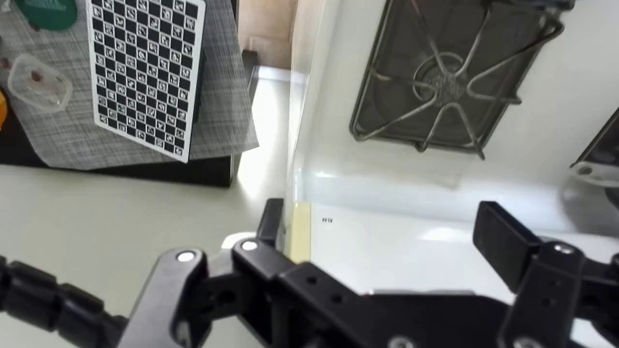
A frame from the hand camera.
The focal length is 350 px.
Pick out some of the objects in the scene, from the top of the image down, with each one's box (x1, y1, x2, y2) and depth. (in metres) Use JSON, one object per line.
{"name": "black white checkerboard", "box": [88, 0, 206, 162], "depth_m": 0.615}
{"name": "gray cloth placemat", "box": [0, 0, 258, 170], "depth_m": 0.739}
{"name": "black metal burner grate", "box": [351, 0, 564, 160], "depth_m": 0.501}
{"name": "white gas stove", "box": [286, 0, 619, 302], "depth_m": 0.573}
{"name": "clear plastic container", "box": [8, 54, 73, 113], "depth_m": 0.674}
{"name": "orange object", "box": [0, 91, 8, 130], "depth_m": 0.683}

